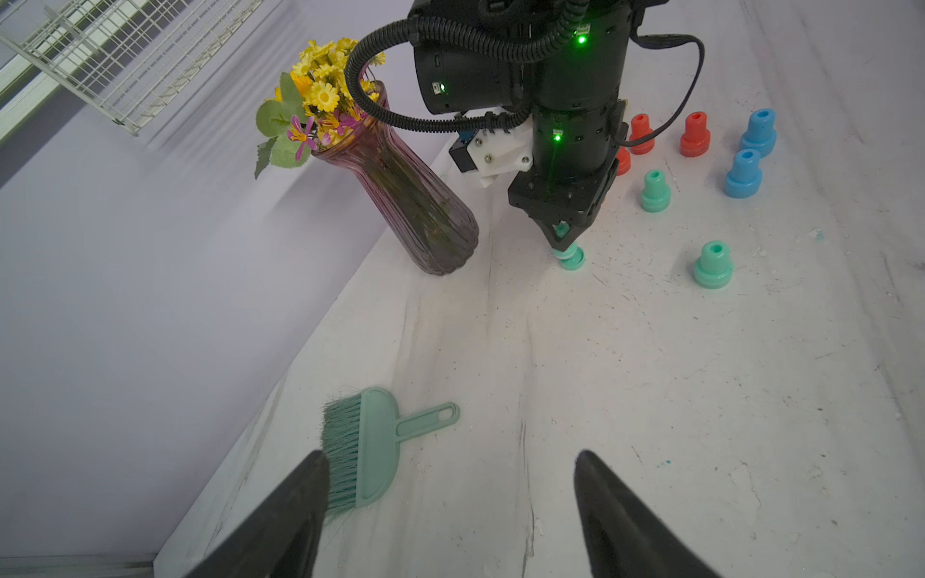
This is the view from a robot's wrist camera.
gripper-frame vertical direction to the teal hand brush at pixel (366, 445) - Down.
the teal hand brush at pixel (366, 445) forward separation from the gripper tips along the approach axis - 20 cm.
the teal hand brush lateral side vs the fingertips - Left.
